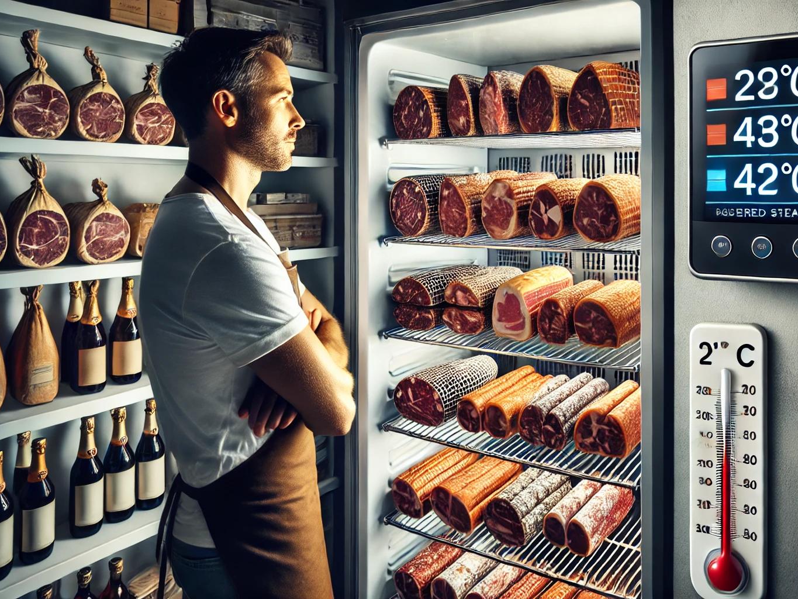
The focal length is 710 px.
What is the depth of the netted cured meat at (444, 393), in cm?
214.8
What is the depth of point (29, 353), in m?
1.779
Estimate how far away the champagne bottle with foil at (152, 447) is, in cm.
202.3
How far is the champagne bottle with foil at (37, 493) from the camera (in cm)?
176.6
